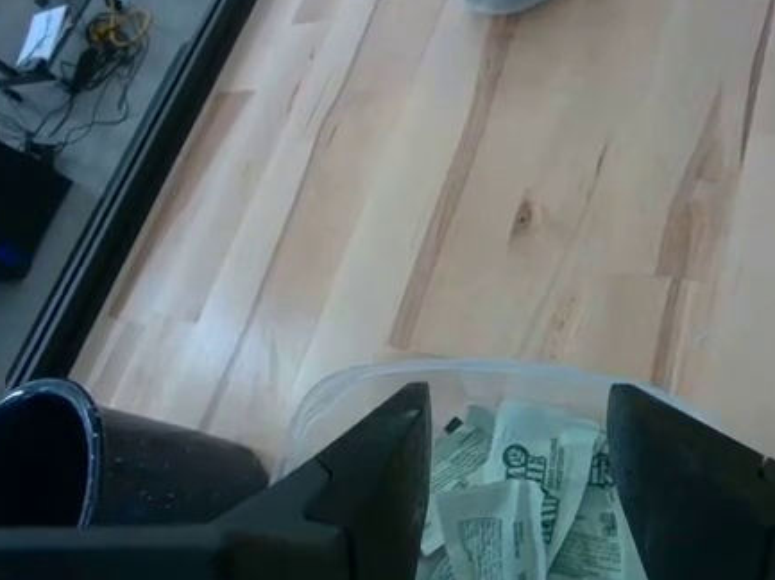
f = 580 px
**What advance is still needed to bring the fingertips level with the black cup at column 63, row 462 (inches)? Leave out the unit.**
3.9

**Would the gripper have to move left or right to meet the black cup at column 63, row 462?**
left

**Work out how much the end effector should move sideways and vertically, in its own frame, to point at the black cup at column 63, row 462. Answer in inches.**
left: 6.9; down: 3.3

